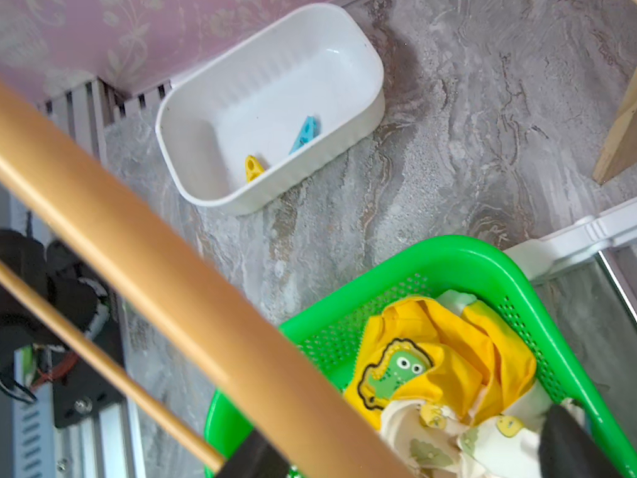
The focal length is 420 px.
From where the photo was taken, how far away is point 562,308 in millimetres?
369

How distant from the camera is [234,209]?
0.475 metres

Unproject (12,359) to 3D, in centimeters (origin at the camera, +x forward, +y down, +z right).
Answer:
(56.3, 11.7, -32.2)

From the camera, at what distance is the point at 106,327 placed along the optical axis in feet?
1.742

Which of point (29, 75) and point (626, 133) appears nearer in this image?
point (626, 133)

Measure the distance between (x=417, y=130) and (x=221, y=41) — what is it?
13.94 inches

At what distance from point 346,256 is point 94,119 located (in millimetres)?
415

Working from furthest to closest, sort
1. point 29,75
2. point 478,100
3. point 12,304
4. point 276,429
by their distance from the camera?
1. point 29,75
2. point 478,100
3. point 12,304
4. point 276,429

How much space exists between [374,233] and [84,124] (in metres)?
0.442

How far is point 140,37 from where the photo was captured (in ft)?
2.041

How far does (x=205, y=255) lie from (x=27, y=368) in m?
0.212

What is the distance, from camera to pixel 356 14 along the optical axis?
0.548 metres

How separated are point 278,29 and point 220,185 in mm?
184

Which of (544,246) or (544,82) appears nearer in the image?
(544,246)

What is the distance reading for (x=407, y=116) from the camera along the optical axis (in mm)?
480

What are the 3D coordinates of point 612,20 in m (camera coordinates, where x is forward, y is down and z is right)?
(0.421, -0.242, 0.347)

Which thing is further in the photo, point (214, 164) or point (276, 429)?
point (214, 164)

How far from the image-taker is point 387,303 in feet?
1.194

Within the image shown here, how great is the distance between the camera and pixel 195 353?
0.238 ft

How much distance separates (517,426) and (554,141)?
291 millimetres

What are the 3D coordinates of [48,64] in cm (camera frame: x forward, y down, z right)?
(62.9, -22.0, -34.6)

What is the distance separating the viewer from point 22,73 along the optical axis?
633 millimetres

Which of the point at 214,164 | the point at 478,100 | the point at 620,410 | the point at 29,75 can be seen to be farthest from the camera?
the point at 29,75
